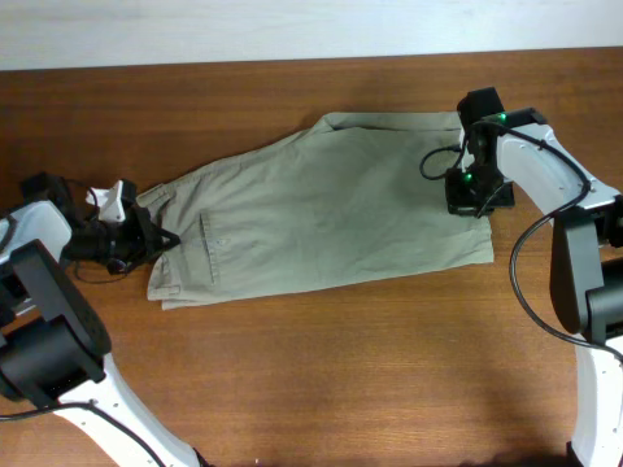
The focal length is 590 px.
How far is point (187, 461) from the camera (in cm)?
67.1
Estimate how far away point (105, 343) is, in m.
0.565
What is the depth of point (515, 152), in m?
0.680
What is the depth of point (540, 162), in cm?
64.4
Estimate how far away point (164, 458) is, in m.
0.635
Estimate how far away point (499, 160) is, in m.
0.724
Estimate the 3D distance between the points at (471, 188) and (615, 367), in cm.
34.6
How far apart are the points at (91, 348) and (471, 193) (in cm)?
54.3
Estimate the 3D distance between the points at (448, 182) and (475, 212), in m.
0.062
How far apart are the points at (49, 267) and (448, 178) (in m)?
0.553
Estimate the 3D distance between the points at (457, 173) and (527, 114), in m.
0.190
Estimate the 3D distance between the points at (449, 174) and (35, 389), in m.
0.600
